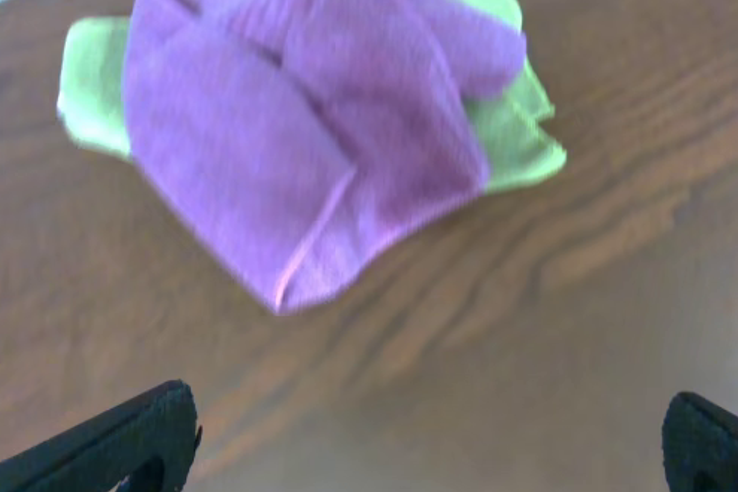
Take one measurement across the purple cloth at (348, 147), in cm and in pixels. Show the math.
Real size ≈ 18.5 cm
Opposite edges: (133, 147), (480, 147)
Size in the image = 480 - 133 = 347 px
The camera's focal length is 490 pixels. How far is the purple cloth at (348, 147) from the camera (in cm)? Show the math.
Distance = focal length * real size / size in the image = 490 * 18.5 / 347 = 26.1 cm
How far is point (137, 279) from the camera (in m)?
0.281
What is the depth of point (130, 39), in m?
0.282
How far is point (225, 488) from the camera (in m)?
0.254
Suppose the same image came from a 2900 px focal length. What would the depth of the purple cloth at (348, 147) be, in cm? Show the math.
Distance = focal length * real size / size in the image = 2900 * 18.5 / 347 = 154.6 cm
